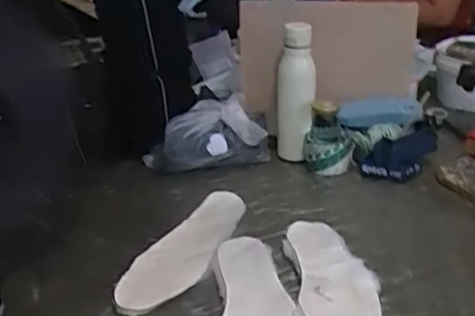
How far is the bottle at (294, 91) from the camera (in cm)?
98.3
